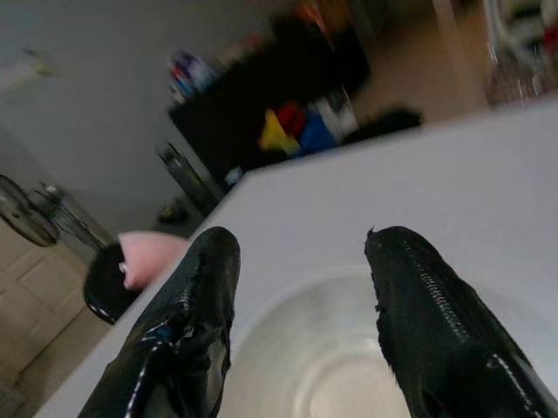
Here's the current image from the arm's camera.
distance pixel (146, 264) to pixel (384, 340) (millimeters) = 926
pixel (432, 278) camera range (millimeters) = 69
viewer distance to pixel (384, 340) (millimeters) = 85
